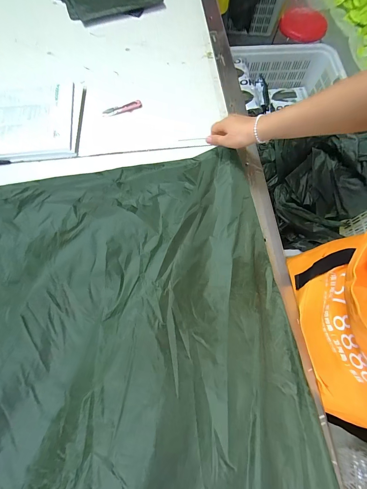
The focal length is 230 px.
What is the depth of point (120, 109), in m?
0.591
